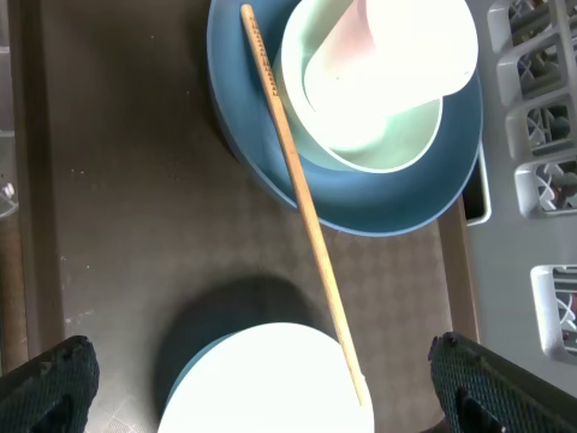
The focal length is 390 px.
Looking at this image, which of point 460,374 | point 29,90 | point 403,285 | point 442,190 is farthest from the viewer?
point 403,285

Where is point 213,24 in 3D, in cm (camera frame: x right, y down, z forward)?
(-4.2, -10.6, 21.2)

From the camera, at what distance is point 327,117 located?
25.9 centimetres

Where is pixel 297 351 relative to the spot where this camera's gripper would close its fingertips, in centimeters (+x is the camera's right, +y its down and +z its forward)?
(1.2, 3.9, 11.6)

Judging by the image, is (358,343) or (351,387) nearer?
(351,387)

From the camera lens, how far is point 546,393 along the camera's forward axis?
66mm

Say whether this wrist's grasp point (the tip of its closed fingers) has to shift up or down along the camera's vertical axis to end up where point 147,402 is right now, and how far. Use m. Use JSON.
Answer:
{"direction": "down", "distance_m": 0.069}

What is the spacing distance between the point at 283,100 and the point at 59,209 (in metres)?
0.14

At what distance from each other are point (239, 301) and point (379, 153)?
12.9cm

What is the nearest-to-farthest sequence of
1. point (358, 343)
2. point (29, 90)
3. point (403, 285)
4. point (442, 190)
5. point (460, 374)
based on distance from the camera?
1. point (460, 374)
2. point (29, 90)
3. point (442, 190)
4. point (358, 343)
5. point (403, 285)

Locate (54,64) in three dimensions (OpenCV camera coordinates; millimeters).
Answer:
(-130, -85, 207)

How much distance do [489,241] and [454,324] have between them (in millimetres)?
70

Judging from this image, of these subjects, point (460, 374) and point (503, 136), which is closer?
point (460, 374)

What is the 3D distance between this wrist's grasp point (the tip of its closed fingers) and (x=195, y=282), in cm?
14.4

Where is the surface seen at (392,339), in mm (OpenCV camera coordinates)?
(75, 90, 289)

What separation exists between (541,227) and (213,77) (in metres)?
0.23

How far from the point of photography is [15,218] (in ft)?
0.62

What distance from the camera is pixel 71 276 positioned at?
20.0cm

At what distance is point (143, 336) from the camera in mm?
213

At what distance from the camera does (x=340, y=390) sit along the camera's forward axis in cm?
21.8

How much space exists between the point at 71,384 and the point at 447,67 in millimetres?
215

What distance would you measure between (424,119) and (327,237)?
0.10 m

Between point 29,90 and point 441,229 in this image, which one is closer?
point 29,90

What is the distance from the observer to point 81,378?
0.09 metres

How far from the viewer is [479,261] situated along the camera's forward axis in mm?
306

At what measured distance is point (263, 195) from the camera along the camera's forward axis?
25.7cm

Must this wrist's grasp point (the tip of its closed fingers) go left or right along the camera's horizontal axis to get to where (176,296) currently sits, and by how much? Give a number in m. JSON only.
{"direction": "left", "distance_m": 0.058}
